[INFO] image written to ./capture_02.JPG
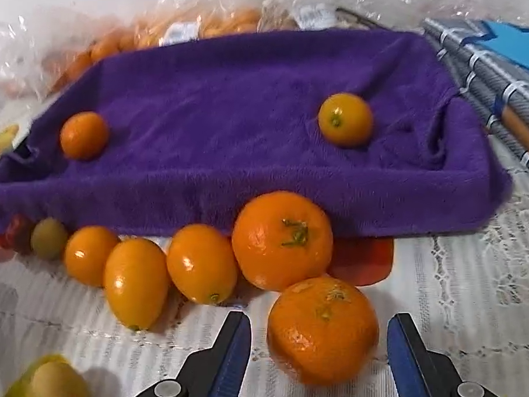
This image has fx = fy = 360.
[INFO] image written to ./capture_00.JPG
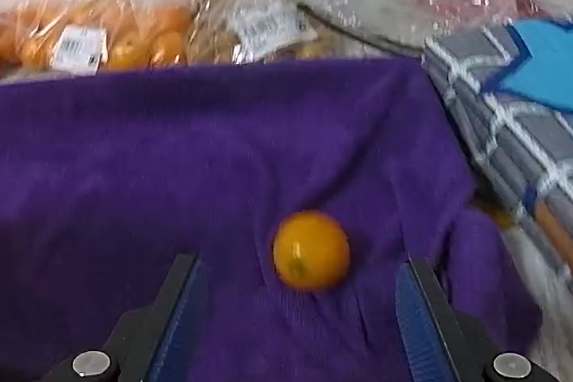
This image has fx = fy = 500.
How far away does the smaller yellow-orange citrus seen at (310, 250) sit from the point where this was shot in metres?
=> 0.203
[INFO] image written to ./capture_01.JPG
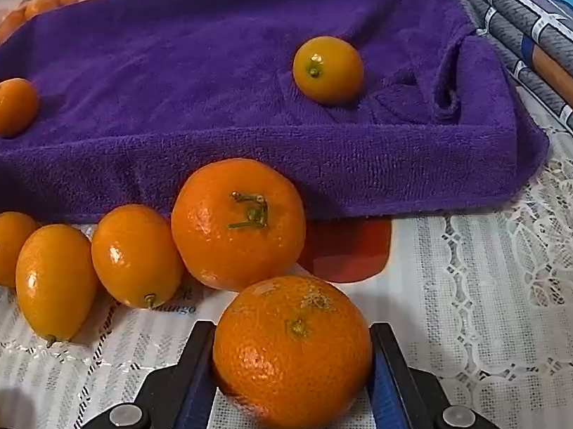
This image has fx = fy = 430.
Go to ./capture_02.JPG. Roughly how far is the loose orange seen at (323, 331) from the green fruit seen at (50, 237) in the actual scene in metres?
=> 0.171
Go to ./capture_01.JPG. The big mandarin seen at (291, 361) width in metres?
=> 0.040
